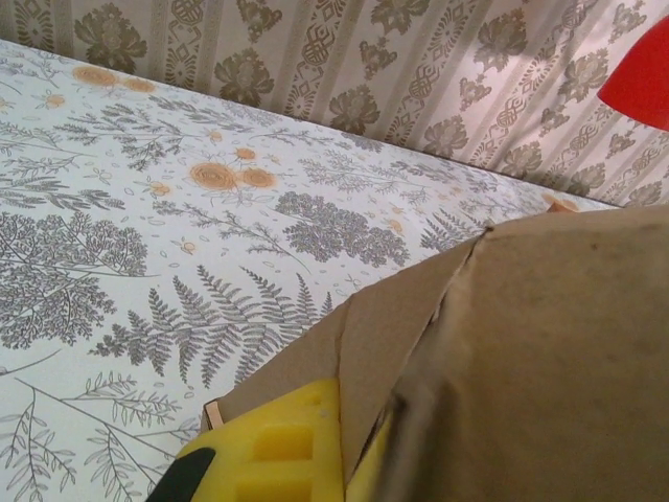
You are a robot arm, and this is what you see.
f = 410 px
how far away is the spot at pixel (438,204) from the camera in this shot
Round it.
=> 48 centimeters
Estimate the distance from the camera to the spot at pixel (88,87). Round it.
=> 39 centimeters
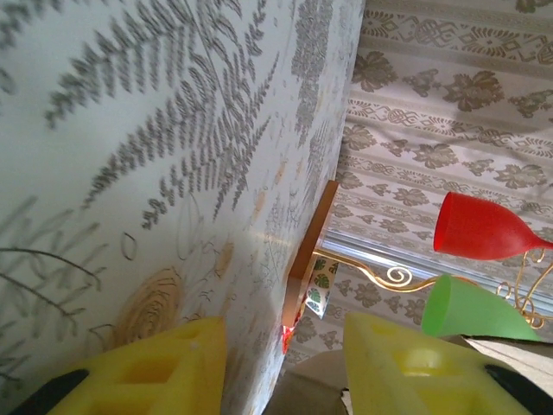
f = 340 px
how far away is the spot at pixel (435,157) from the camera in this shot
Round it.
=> 57 centimeters
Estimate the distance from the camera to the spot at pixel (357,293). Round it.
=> 90 centimeters
